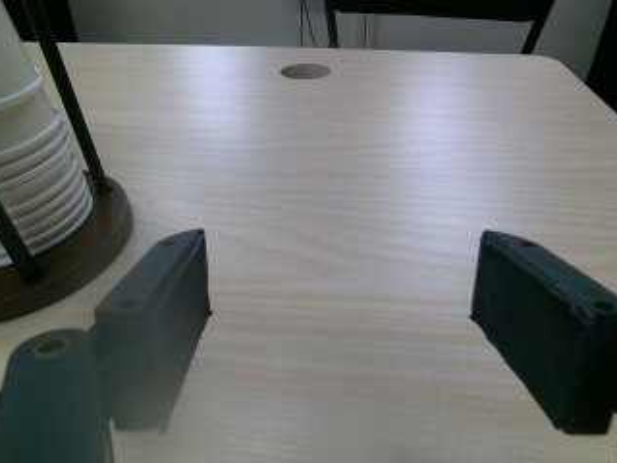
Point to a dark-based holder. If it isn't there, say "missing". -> column 41, row 265
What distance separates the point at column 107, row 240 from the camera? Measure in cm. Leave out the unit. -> 18.7
